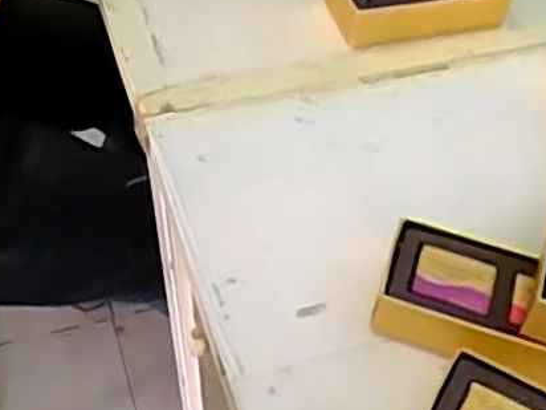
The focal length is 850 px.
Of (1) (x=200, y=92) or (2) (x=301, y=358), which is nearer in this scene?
(2) (x=301, y=358)

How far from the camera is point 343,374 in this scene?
417 millimetres

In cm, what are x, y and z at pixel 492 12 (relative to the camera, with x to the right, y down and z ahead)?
(15.1, -13.2, 59.4)

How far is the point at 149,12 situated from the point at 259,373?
295 millimetres

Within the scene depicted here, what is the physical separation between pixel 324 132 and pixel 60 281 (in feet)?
1.35

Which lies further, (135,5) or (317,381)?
(135,5)

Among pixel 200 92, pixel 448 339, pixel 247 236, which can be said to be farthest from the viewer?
pixel 200 92

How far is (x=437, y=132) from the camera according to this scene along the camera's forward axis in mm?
531

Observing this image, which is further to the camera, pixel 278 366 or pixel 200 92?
pixel 200 92

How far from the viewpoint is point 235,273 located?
455 millimetres

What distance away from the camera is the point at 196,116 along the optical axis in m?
0.54

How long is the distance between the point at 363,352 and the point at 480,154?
16.0 cm

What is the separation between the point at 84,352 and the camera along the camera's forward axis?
4.355 feet

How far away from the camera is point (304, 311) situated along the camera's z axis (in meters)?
0.44

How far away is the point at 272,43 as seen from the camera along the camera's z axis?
58.6cm

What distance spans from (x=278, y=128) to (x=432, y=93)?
0.11 m

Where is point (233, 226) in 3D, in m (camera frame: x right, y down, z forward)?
(-0.022, 0.012, 0.473)

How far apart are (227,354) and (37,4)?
620mm

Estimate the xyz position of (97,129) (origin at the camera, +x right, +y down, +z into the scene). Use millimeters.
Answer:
(-211, -90, 1021)

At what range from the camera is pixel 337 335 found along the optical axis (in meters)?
0.43

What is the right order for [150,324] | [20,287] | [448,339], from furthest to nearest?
[150,324]
[20,287]
[448,339]

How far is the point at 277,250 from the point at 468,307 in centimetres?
10.9

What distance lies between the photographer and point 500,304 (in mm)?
415
